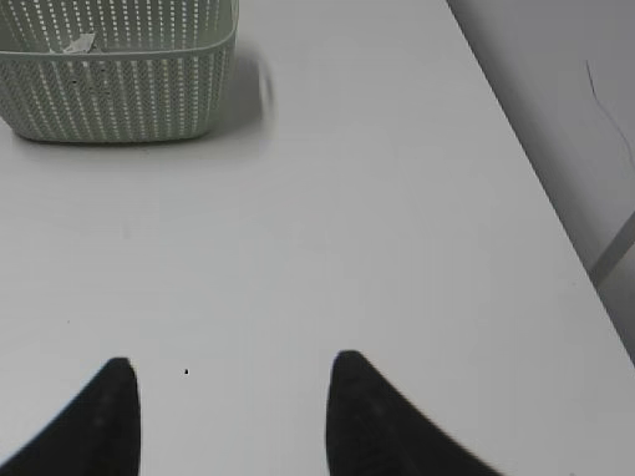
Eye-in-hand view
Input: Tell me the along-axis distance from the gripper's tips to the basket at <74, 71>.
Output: Estimated 35.5 cm.
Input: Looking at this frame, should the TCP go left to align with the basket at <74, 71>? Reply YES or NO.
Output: YES
